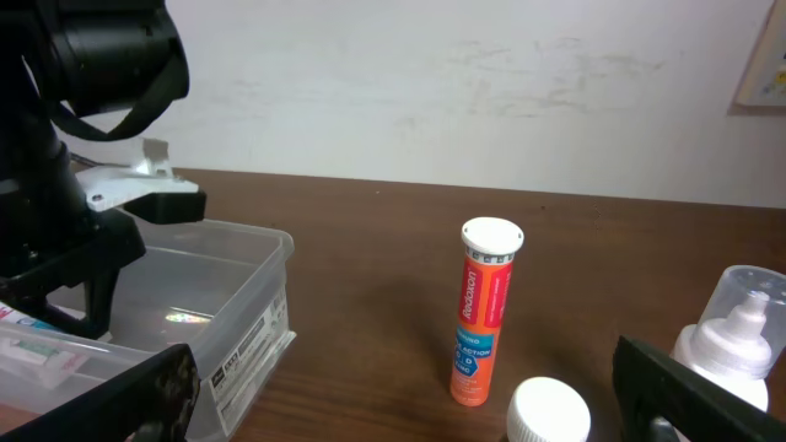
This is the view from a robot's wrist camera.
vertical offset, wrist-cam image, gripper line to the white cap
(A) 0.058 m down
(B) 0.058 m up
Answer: A
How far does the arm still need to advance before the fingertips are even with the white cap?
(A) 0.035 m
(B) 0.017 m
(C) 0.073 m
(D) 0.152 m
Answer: A
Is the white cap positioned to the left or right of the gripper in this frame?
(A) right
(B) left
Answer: A
